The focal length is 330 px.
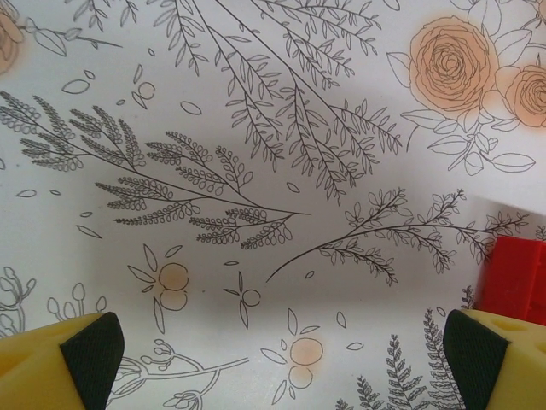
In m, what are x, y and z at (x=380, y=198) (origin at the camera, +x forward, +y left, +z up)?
(0.132, -0.041, 0.003)

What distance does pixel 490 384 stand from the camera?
75mm

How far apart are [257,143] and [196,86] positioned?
0.099 feet

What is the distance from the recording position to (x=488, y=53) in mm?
138

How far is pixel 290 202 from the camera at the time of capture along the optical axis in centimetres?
12.7

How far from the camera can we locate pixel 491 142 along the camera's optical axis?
0.139 metres

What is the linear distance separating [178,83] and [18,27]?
0.182 ft

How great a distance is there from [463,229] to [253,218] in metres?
0.087

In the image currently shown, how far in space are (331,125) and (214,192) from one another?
52mm

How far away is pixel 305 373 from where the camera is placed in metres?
0.128

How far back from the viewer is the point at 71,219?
115mm

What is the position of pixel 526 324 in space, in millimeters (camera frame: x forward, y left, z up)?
(79, -60, -28)

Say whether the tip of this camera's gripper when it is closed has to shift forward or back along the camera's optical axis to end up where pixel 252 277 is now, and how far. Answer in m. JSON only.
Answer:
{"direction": "forward", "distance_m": 0.031}

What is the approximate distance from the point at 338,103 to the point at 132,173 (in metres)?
0.081

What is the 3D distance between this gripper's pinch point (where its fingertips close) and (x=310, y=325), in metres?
0.038

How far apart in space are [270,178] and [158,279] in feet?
0.181

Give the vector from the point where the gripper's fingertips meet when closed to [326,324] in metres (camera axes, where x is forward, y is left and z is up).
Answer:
(0.035, -0.018, -0.012)

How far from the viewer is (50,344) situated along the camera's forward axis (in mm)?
72

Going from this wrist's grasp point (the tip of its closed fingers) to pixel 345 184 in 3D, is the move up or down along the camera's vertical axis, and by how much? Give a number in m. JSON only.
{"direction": "up", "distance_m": 0.042}

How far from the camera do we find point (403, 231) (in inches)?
5.25

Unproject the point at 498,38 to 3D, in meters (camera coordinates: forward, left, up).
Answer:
(0.139, -0.094, 0.071)

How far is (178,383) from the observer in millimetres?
121
